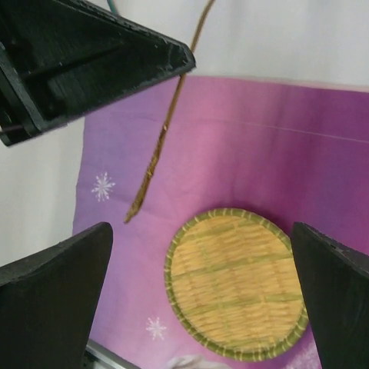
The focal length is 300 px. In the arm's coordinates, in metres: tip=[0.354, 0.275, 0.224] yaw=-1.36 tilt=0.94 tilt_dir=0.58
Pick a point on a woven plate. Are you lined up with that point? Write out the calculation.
Woven plate: pixel (235, 283)
Going straight down, the gripper lands at: (283, 203)
Offset right in the image ≈ -0.054 m
Offset up in the image ≈ -0.097 m
Image right, in the arm's axes = (cos(yaw), sin(yaw)) = (cos(-1.36), sin(-1.36)) = (0.209, -0.978)
Image up, in the arm's axes = (-sin(yaw), cos(yaw)) = (0.978, 0.209)
Move = offset right · image right + offset up · image up = -0.054 · (0.209, -0.978) + (-0.097) · (0.978, 0.209) = (-0.106, 0.033) m
Goal = tip + move = (0.354, 0.275) + (-0.106, 0.033) = (0.248, 0.308) m
Distance to move = √((-0.106)² + 0.033²) = 0.111 m
Lined up (within 0.02 m)? 0.111 ≥ 0.02, so no
